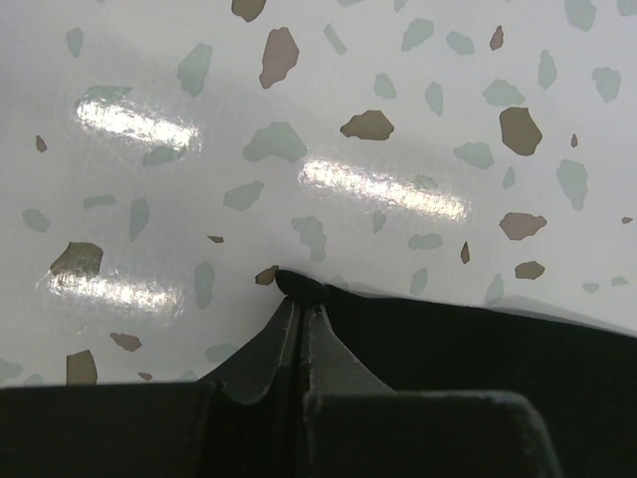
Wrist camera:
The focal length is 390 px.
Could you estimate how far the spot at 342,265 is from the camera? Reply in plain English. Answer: The spot at 342,265 appears at a camera distance of 15.2 cm.
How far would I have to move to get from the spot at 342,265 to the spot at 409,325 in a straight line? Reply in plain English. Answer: Measured point to point, the spot at 342,265 and the spot at 409,325 are 3.9 cm apart.
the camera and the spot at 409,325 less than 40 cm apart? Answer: Yes.
